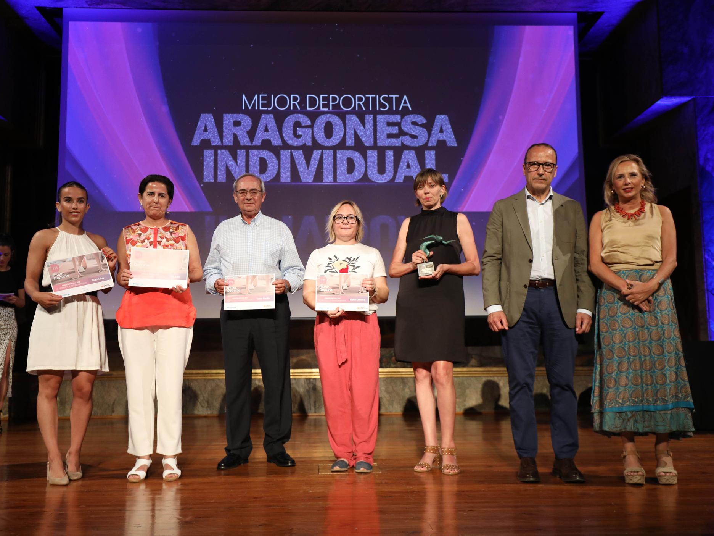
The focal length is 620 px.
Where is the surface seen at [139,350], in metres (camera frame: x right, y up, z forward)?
(-1.13, -0.43, 3.21)

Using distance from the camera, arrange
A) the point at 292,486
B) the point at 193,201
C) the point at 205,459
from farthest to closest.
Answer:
the point at 193,201, the point at 205,459, the point at 292,486

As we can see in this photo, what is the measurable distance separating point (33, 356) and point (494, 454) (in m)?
2.68

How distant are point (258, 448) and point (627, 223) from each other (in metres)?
2.71

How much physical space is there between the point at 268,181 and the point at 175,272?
3.09 meters

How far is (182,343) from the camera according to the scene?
3.27 meters

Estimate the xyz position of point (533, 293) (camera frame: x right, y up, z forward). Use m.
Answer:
(0.88, -0.12, 3.08)

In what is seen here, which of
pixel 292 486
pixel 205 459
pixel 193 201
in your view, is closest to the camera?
pixel 292 486

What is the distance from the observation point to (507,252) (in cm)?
316

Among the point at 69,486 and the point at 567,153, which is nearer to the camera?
the point at 69,486

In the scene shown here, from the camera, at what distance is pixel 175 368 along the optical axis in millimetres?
3241

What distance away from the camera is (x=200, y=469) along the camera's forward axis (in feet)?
11.3

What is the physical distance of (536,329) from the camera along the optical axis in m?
3.10

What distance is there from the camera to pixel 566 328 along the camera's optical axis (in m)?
3.04

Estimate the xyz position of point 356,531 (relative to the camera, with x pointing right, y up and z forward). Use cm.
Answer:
(0, -95, 223)

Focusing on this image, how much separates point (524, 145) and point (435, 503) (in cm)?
444

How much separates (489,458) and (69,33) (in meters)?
5.64

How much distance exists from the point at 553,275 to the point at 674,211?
165 inches

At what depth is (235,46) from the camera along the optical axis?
631 cm

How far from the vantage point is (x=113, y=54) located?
6187 millimetres

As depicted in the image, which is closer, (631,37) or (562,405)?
(562,405)

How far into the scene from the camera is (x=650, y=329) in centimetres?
297

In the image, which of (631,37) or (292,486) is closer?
(292,486)
